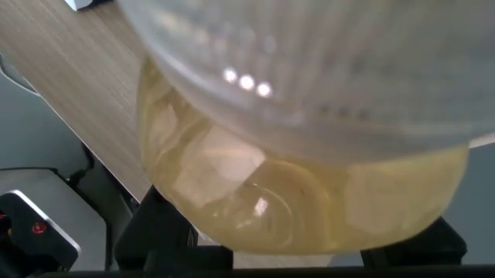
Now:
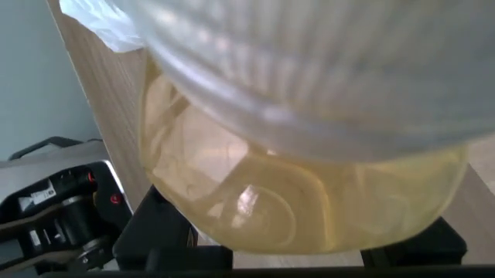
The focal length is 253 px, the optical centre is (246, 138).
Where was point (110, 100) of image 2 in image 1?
out of view
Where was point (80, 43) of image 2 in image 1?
out of view
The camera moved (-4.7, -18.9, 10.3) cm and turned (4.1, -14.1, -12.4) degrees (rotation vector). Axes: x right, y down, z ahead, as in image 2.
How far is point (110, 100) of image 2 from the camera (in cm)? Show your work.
Match in image 1: out of view, so can't triangulate
Depth by eye ≈ 33.3 cm
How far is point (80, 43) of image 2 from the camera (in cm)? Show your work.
Match in image 1: out of view, so can't triangulate
Depth by eye ≈ 35.5 cm
